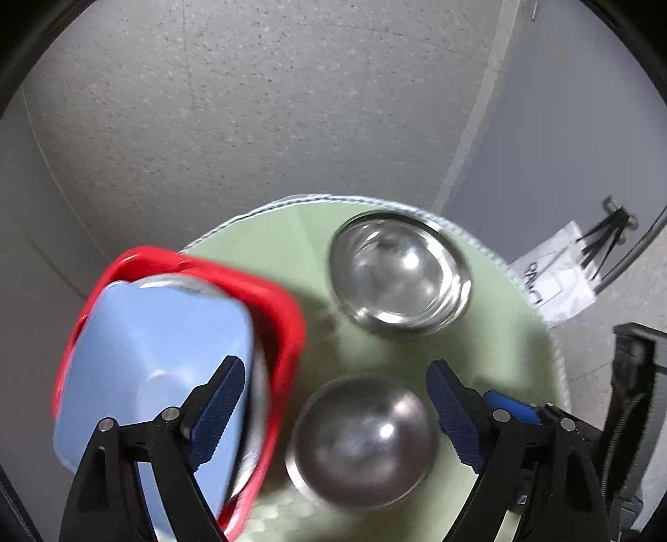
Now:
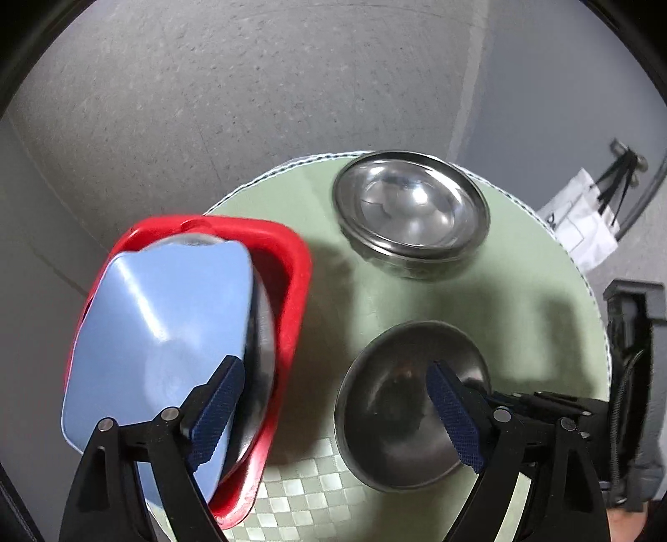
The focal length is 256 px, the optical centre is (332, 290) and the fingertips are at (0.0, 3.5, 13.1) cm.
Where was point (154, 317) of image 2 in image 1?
[146, 352]
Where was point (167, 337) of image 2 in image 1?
[158, 372]
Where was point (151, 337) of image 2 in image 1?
[143, 369]
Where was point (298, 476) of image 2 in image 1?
[275, 503]
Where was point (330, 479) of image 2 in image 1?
[302, 508]
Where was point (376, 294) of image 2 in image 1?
[358, 351]
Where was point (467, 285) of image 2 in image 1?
[445, 348]
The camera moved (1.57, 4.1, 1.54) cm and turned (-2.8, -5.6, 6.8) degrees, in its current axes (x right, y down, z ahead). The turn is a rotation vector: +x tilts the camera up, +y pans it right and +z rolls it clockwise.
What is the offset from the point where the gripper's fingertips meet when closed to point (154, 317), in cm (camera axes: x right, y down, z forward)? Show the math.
Match in image 1: (146, 352)
Lens distortion: too large to triangulate
Depth ~ 18.5 cm
Right of the camera ~ -15.7 cm
Down from the camera ~ 2.3 cm
Offset = (right, down, depth) - fingertips = (-15.7, 2.3, 18.5) - (0.0, 3.5, 13.1) = (-15.7, -1.2, 5.4) cm
If I closed now, would that point be between the fingertips? no
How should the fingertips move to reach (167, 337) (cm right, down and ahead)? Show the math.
Match in image 1: (158, 372)
Lens distortion: too large to triangulate
Depth ~ 18.5 cm
Right of the camera ~ -14.3 cm
Down from the camera ~ 4.0 cm
Offset = (right, down, depth) - fingertips = (-14.3, 4.0, 18.5) - (0.0, 3.5, 13.1) = (-14.3, 0.5, 5.4) cm
If I closed now, would that point be between the fingertips? no
